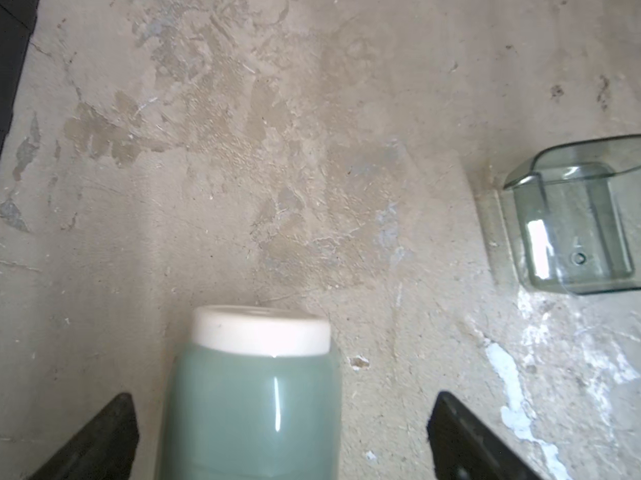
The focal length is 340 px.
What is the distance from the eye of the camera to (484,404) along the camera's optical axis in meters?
0.17

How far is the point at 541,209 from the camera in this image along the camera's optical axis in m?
0.18

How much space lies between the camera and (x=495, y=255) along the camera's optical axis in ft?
0.58

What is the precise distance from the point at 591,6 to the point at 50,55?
32.8 cm

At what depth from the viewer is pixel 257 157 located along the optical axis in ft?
0.63

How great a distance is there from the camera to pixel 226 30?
0.668 feet

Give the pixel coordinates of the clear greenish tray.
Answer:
[601, 220]

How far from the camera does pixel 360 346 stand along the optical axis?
176 millimetres

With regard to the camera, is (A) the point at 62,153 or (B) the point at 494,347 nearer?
(B) the point at 494,347

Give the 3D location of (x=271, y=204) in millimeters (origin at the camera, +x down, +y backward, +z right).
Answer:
(-19, -188, -28)

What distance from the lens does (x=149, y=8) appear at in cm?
21.0

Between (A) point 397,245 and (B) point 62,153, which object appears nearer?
(A) point 397,245

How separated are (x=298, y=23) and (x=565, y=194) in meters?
0.17

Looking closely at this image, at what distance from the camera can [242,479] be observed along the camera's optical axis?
3.58 inches

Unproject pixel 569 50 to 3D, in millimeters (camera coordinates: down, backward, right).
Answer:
(-93, -187, 128)

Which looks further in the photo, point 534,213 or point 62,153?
point 62,153

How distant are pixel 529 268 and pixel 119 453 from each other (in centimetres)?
17.8

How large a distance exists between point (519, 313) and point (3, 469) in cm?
28.0
